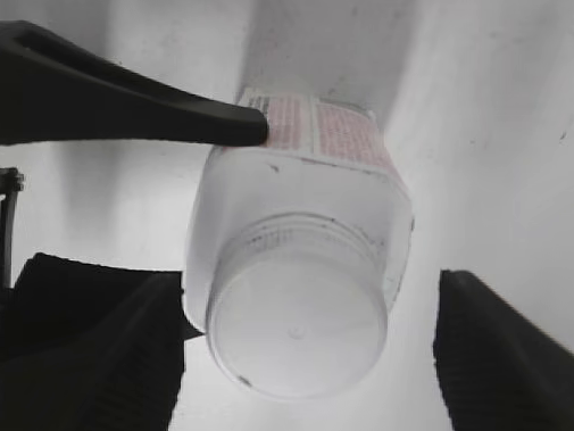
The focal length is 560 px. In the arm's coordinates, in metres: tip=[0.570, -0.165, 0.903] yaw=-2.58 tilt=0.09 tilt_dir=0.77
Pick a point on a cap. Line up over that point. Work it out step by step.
Cap: at (298, 332)
Going straight down, the gripper lands at: (310, 316)
Offset right in the picture ≈ -0.003 m
Offset up in the picture ≈ -0.001 m
Picture right, in the arm's axes = (cos(yaw), sin(yaw)) = (cos(-2.58), sin(-2.58)) = (-0.846, -0.533)
Picture up, in the arm's axes = (-sin(yaw), cos(yaw)) = (0.533, -0.846)
Move = offset right × picture right + offset up × picture up = -0.003 × (-0.846, -0.533) + (-0.001) × (0.533, -0.846) = (0.002, 0.002) m
Target = tip + move = (0.570, -0.165) + (0.002, 0.002) = (0.572, -0.163) m
Length of the move = √(0.002² + 0.002²) = 0.003 m
Lined up before the move (within 0.02 m)? 0.003 < 0.02, so yes
